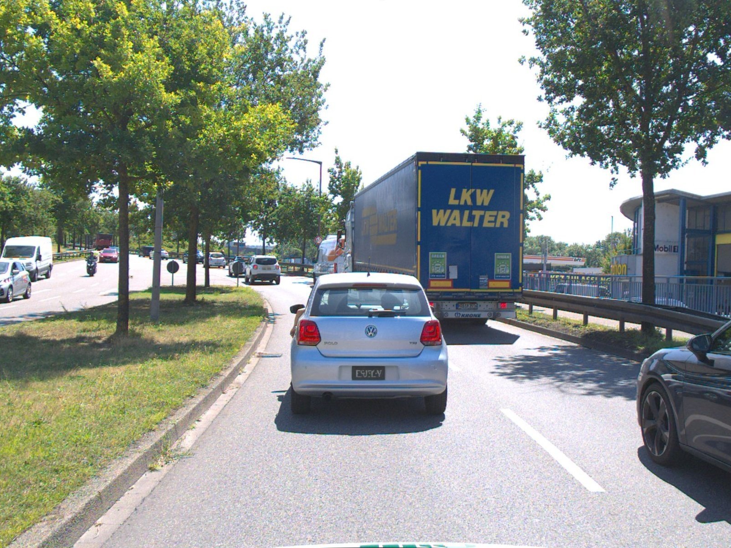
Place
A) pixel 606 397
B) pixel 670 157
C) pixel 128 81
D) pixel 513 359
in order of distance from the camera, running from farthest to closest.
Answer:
pixel 670 157 > pixel 513 359 > pixel 128 81 > pixel 606 397

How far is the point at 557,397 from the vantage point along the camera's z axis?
8897mm

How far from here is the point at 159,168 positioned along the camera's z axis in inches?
513

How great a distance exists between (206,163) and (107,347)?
12.1 ft

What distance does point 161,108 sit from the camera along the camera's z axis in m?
11.8

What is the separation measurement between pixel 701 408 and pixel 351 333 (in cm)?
326

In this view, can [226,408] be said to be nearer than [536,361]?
Yes

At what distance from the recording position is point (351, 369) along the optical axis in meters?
7.27

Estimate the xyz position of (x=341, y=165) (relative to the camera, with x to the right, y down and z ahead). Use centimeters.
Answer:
(-166, -702, 5035)

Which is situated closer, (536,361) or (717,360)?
(717,360)

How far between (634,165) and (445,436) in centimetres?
1015

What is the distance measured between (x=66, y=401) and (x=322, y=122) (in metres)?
18.8

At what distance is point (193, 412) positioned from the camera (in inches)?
286

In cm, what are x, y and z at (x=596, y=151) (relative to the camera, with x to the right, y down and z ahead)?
(510, -258, 1619)

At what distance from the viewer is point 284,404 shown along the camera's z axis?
7.96 metres

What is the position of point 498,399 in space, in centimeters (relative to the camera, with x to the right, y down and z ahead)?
(158, 142, 875)

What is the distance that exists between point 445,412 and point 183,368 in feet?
12.4

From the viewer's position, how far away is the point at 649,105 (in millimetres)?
13655

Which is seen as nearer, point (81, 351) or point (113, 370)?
point (113, 370)

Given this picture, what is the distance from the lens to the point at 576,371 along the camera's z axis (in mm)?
10935

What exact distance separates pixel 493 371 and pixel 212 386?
446cm

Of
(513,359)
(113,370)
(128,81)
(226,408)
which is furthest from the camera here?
(513,359)

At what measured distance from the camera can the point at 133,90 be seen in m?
11.7
